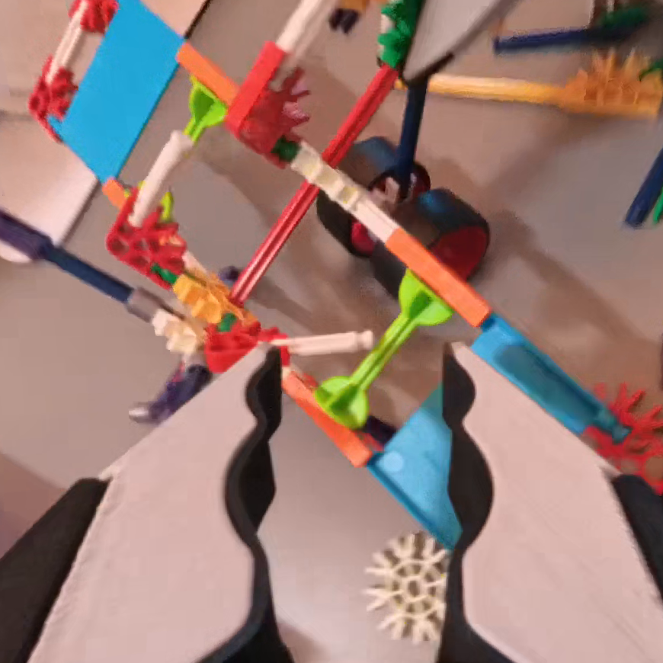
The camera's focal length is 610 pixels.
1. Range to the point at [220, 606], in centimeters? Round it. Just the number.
7
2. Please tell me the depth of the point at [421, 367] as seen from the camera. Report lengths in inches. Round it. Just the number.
10
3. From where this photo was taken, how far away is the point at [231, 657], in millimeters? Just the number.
64
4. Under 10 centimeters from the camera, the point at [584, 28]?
no
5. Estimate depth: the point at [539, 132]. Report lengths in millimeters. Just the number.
258
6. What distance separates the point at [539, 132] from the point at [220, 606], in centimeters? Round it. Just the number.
24
